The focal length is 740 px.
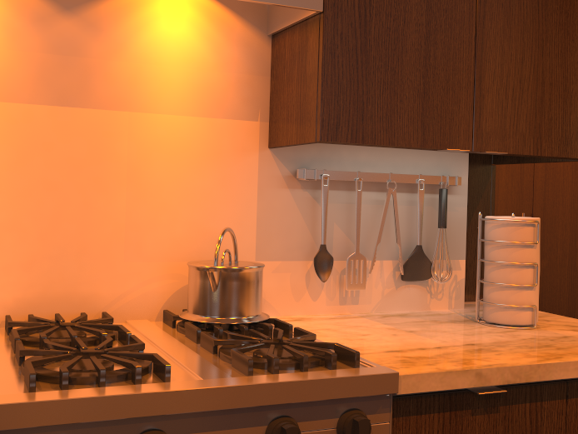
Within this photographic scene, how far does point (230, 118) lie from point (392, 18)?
49cm

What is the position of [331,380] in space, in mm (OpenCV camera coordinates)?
(75, 291, 1329)

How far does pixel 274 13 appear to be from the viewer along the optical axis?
1.94 meters

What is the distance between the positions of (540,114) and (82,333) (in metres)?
1.31

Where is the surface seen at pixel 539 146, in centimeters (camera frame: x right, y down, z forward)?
(68, -19, 200)

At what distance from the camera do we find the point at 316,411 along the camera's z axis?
1.34 m

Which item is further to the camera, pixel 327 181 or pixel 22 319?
pixel 327 181

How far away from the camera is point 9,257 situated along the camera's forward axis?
173cm

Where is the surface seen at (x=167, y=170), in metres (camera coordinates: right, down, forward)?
(-0.31, -0.12, 1.88)

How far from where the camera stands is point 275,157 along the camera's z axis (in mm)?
2007

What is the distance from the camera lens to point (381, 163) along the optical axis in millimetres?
2149

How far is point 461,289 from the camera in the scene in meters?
2.28

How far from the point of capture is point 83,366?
1.34m

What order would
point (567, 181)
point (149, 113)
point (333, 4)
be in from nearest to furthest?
point (333, 4), point (149, 113), point (567, 181)

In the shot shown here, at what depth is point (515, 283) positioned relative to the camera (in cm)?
195

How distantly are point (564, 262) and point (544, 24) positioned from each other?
217 cm

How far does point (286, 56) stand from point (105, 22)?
0.46m

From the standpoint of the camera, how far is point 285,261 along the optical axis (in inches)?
80.0

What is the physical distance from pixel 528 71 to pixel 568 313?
2232 mm

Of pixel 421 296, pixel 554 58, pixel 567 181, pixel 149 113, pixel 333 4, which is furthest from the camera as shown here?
pixel 567 181

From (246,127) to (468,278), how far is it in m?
0.96

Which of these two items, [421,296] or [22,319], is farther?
[421,296]

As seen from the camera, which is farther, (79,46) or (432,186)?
(432,186)
